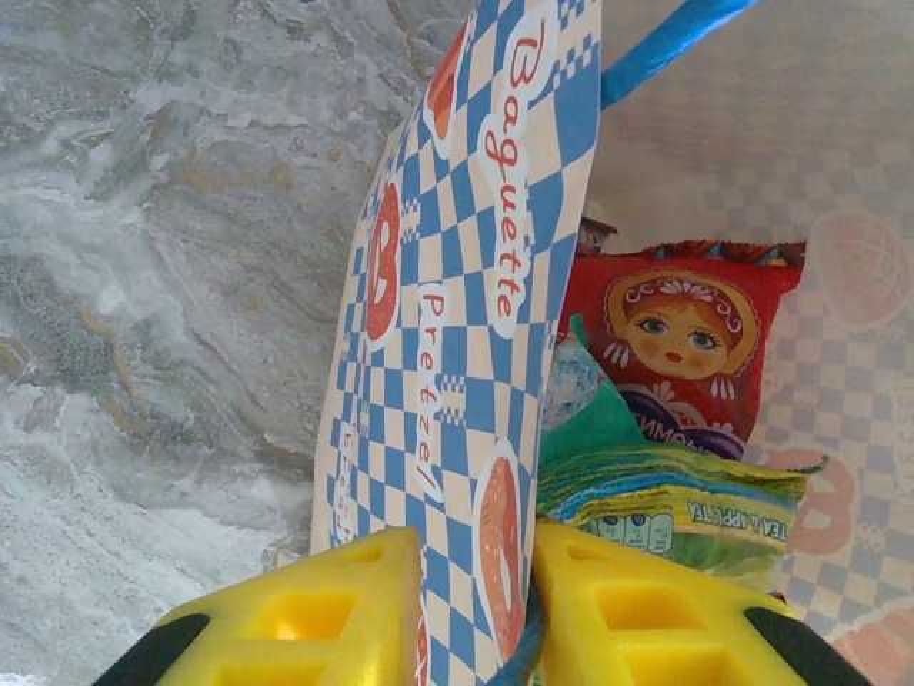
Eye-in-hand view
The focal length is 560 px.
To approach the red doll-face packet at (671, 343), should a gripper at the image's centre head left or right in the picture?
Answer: Right.
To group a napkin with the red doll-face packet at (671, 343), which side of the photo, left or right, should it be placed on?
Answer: Right.
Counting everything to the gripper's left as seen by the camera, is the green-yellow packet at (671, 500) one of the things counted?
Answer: No.
